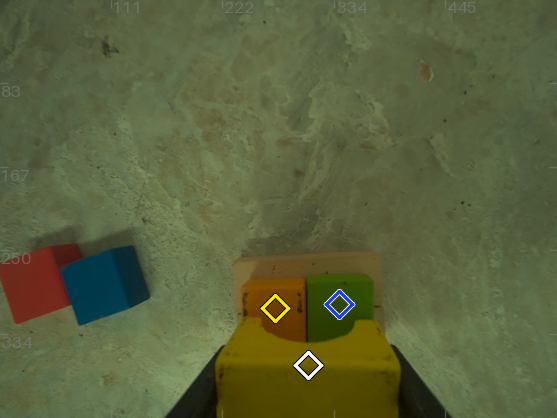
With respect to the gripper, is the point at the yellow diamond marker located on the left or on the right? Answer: left
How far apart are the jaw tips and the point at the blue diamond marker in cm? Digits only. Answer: 2.5
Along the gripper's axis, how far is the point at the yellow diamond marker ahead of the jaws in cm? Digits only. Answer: 1.6
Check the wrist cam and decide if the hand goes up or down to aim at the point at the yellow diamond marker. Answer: up
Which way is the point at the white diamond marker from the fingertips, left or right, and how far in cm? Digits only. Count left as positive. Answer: -0.1
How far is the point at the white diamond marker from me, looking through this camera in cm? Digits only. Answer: 7.2
